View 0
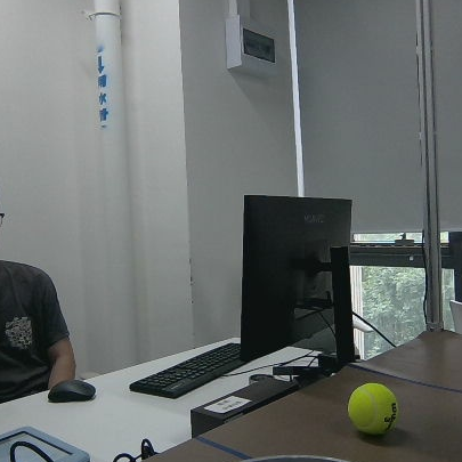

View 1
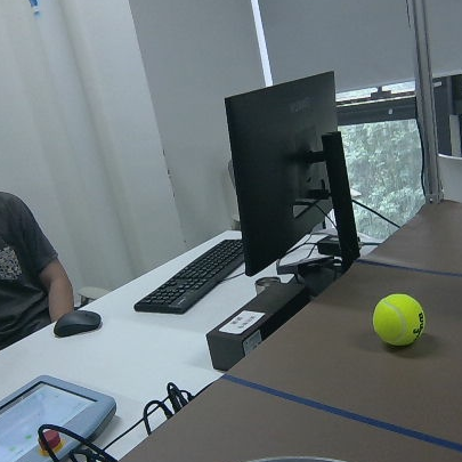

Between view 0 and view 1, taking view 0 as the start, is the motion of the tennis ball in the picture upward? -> Yes.
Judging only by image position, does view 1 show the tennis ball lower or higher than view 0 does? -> Higher.
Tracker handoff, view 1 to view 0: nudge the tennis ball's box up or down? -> Down.
